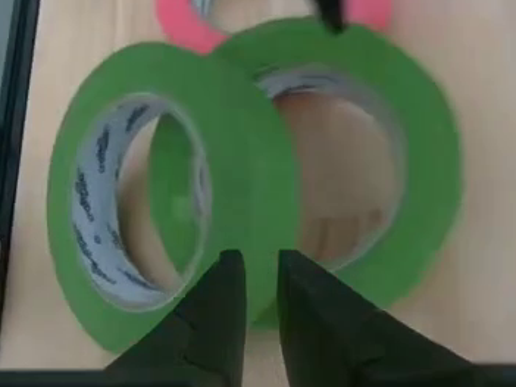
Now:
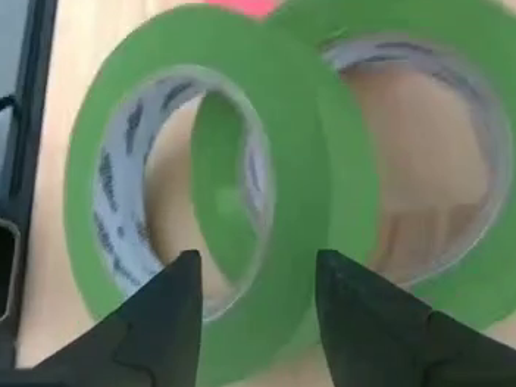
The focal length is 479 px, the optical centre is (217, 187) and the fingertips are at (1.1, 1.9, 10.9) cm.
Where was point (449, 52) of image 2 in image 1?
[358, 84]
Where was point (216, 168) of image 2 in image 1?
[171, 181]
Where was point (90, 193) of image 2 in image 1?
[69, 205]
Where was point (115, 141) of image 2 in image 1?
[89, 159]
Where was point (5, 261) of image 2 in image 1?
out of view
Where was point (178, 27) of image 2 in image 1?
[139, 60]
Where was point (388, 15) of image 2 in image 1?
[312, 52]
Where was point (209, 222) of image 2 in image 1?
[166, 228]
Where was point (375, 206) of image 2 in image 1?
[299, 211]
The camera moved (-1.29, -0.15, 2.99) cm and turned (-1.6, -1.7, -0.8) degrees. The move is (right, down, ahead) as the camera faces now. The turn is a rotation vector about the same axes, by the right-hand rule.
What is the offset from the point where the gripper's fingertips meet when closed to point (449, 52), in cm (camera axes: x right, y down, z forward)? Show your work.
Match in image 1: (358, 84)
Lens distortion: small
With the camera's turn undone = (358, 84) rotated by (1.6, 1.7, 0.8) degrees = (376, 71)
Shift in x = 376 - 449 = -73 px
Pixels from centre = 376 - 217 = 159 px
Depth = (focal length * move right - pixels from centre * move ahead) / shift = (479 * (-1.29) - 159 * 2.99) / (-73) = (-617.91 - 475.41) / (-73) = -1093.32 / (-73) = 15.0 cm
Right of the camera = (x - centre x) * depth / focal length = (449 - 217) * 15.0 / 479 = 7.3 cm
Down from the camera = (y - centre y) * depth / focal length = (52 - 187) * 15.0 / 479 = -4.2 cm
Offset = (right, down, depth) - fingertips = (7.3, -4.2, 15.0) - (1.1, 1.9, 10.9) = (6.2, -6.1, 4.1) cm
Between the fingers? no
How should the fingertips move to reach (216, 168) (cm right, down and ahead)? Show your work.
Match in image 1: (171, 181)
Lens distortion: small
With the camera's turn undone = (171, 181) rotated by (1.6, 1.7, 0.8) degrees = (185, 167)
Shift in x = 185 - 216 = -31 px
Pixels from centre = 185 - 217 = -32 px
Depth = (focal length * move right - pixels from centre * move ahead) / shift = (479 * (-1.29) - (-32) * 2.99) / (-31) = (-617.91 - (-95.68)) / (-31) = -522.23 / (-31) = 16.8 cm
Right of the camera = (x - centre x) * depth / focal length = (216 - 217) * 16.8 / 479 = 0.0 cm
Down from the camera = (y - centre y) * depth / focal length = (168 - 187) * 16.8 / 479 = -0.7 cm
Offset = (right, down, depth) - fingertips = (0.0, -0.7, 16.8) - (1.1, 1.9, 10.9) = (-1.1, -2.6, 5.9) cm
Between the fingers? no
